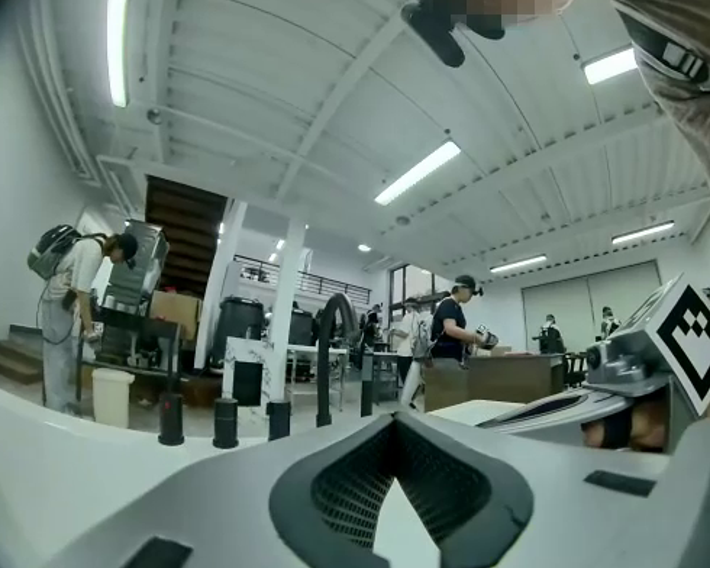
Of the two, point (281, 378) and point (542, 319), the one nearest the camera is point (281, 378).
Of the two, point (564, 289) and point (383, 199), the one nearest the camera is point (383, 199).
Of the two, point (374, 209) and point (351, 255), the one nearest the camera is point (374, 209).
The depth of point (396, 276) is 5.4 m.
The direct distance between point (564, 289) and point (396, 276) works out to 4.3 m.
